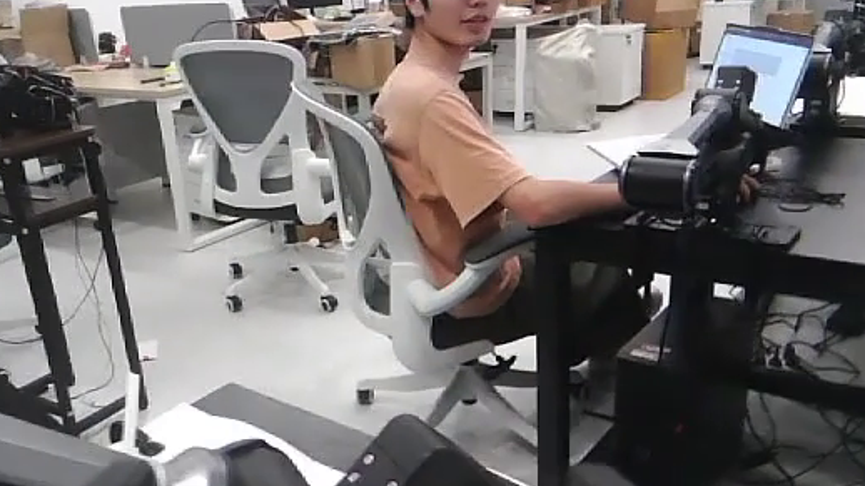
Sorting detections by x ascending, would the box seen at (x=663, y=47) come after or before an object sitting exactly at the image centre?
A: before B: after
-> B
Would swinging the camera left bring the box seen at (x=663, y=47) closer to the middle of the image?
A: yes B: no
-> B
